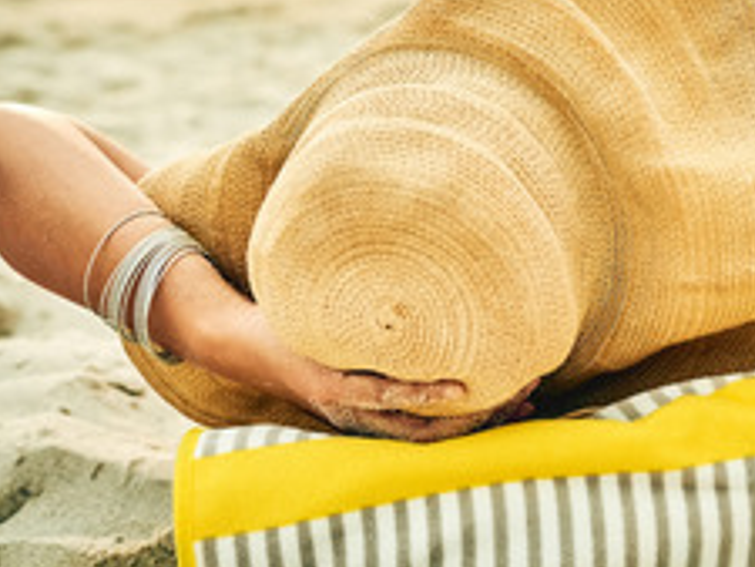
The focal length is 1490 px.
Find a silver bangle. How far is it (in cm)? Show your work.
Position in the image: (145, 286)
Opposite edges: (122, 337), (169, 226)
Apparent span = sqrt((169 - 122)**2 + (337 - 226)**2) = 121 px
Real span ~ 6.7 cm
Distance = focal length * real span / apparent span = 1490 * 6.7 / 121 = 82.5 cm
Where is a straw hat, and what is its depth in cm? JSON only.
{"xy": [541, 166], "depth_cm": 73.3}
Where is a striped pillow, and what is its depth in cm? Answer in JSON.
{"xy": [531, 508], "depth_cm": 76.8}
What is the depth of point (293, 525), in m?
0.76
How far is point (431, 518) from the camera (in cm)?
76.7
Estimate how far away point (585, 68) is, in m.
0.77
